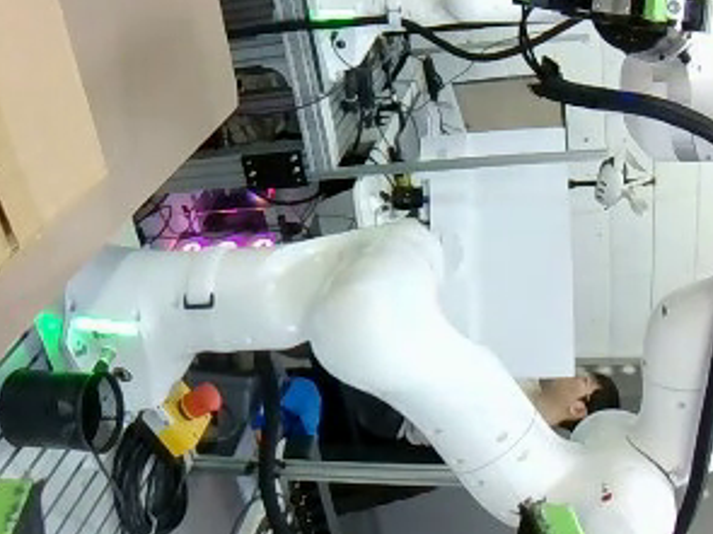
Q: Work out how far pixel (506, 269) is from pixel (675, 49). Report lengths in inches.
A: 54.2 in
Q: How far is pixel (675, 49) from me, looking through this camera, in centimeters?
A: 67.8 cm
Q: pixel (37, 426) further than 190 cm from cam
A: Nope
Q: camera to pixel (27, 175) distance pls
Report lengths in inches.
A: 18.5 in
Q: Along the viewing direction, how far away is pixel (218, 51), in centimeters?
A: 100.1 cm
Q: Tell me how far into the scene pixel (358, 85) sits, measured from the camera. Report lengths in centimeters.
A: 202.6 cm
